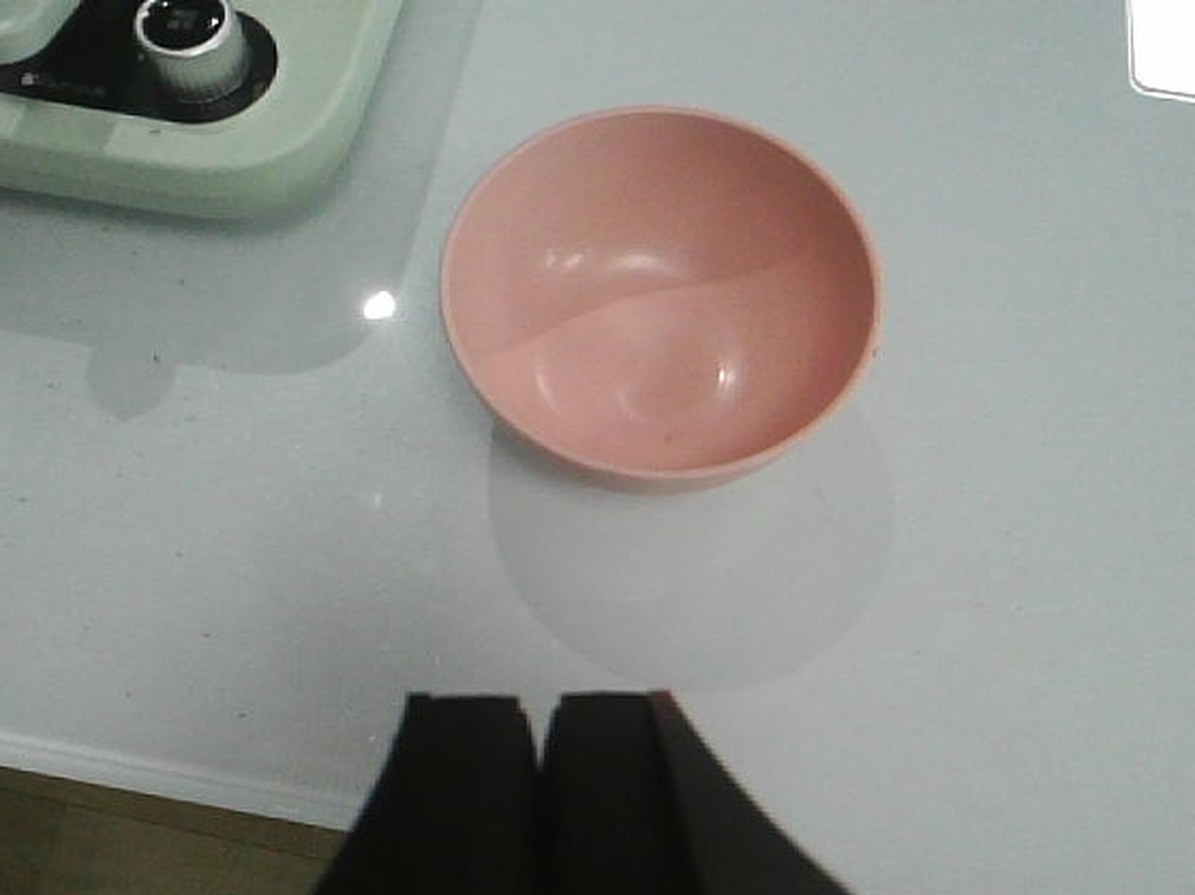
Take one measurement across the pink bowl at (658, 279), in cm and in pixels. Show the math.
Actual span ~ 13.5 cm
Opposite edges: (442, 294), (874, 294)
Span in the image = 874 - 442 = 432 px
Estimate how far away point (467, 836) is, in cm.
8.3
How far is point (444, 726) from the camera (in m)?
0.10
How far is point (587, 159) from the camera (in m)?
0.35
